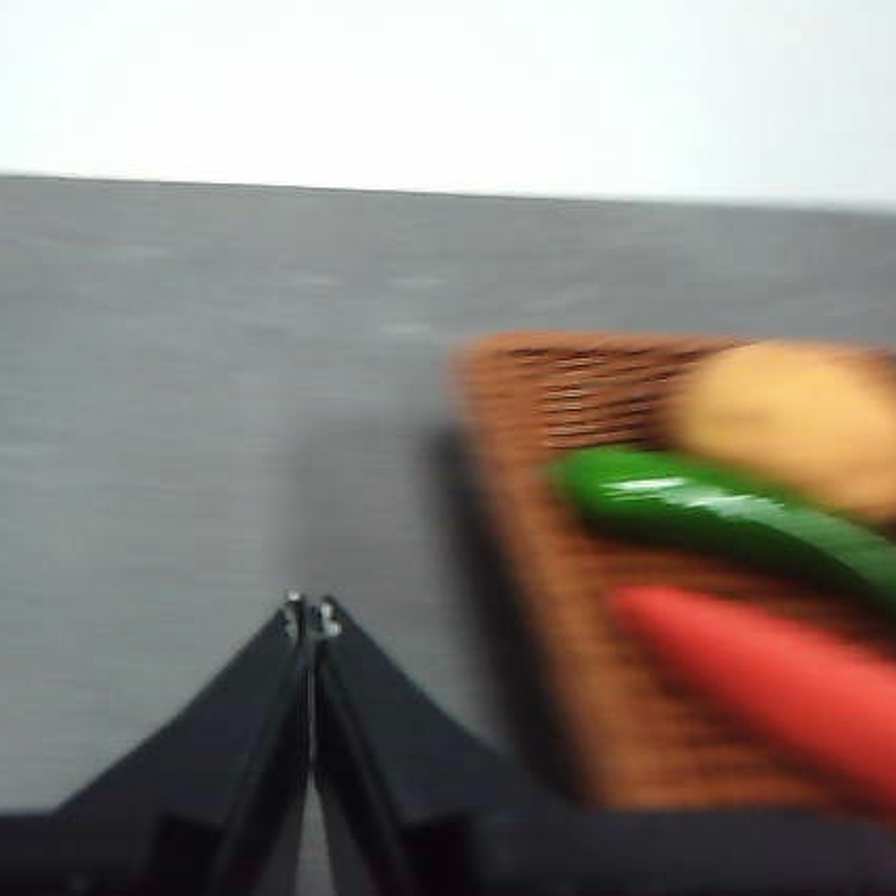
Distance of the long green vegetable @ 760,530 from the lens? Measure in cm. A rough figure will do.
33 centimeters
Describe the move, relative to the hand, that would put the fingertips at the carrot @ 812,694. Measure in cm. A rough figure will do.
right 14 centimeters, then down 9 centimeters, then forward 11 centimeters
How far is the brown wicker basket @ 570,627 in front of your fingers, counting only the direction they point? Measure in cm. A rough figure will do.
11 centimeters
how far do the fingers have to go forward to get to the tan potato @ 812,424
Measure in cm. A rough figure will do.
20 centimeters
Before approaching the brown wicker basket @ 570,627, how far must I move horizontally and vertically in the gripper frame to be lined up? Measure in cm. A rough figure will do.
right 7 centimeters, then down 7 centimeters
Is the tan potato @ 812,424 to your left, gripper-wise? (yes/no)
no
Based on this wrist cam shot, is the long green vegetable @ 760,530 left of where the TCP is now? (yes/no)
no
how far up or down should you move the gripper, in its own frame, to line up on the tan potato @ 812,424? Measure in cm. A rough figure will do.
down 4 centimeters
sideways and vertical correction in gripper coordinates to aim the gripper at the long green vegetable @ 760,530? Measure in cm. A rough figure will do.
right 15 centimeters, then down 7 centimeters
